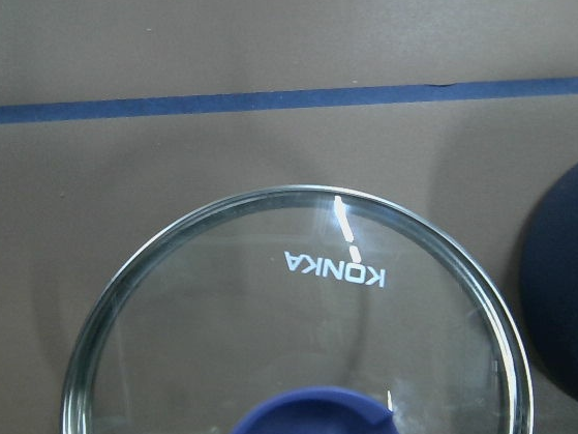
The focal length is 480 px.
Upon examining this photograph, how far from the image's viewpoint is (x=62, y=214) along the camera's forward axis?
26.3cm

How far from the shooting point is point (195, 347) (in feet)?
0.80

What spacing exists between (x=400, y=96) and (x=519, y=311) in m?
0.14

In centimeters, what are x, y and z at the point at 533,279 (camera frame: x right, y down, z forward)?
(13.2, 3.4, 26.1)

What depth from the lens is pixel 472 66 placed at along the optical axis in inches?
10.90

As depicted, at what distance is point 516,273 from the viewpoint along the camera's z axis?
0.27 meters

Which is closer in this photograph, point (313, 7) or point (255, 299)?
point (255, 299)

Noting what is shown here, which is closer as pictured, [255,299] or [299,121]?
[255,299]

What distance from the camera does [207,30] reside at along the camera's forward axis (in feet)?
0.89

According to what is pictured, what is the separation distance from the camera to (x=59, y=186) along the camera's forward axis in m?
0.26

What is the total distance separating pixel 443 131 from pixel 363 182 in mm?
54

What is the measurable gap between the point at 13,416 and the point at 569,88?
361mm

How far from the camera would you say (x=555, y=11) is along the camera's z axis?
28.0 cm

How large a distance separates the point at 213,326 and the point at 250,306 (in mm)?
22

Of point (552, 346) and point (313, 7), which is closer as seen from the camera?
point (552, 346)

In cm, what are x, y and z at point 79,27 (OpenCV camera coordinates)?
(-11.7, -10.6, 26.7)

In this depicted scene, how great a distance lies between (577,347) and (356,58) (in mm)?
187

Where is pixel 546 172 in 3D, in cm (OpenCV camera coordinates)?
(14.7, -2.5, 27.7)

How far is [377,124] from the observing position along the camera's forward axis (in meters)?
0.27

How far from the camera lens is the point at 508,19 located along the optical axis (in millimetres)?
279

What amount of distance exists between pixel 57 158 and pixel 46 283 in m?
0.07
